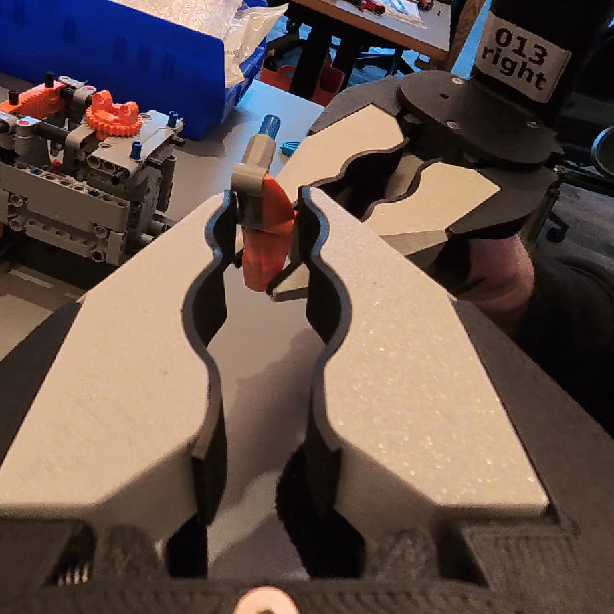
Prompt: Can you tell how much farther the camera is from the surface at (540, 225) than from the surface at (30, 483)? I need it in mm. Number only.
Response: 1898

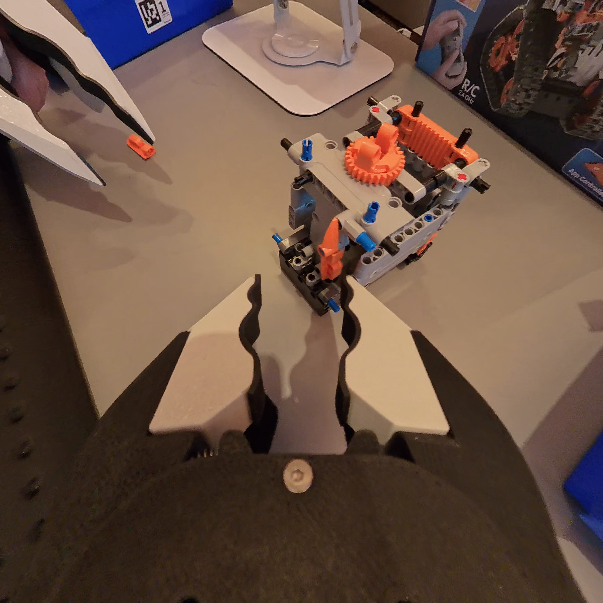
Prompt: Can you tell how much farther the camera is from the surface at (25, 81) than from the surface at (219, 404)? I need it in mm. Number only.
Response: 130

